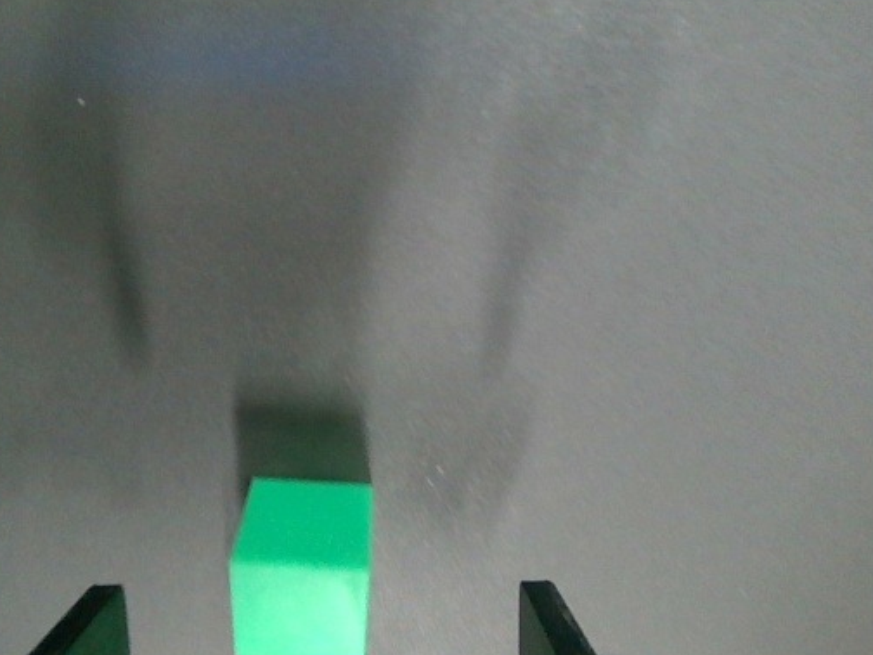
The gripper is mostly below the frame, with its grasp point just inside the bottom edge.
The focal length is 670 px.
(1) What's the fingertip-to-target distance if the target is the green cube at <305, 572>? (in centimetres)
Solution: 1.4 centimetres.
